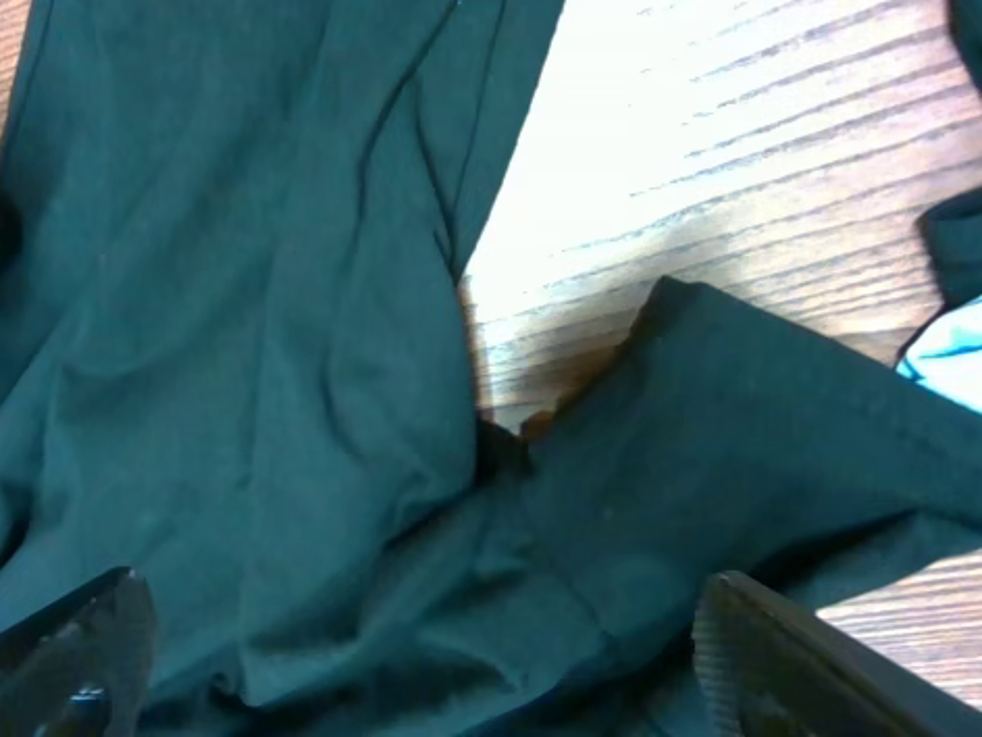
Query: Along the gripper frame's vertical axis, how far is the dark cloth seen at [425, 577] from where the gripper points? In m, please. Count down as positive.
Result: 0.116
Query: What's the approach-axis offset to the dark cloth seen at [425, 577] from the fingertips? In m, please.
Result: 0.133
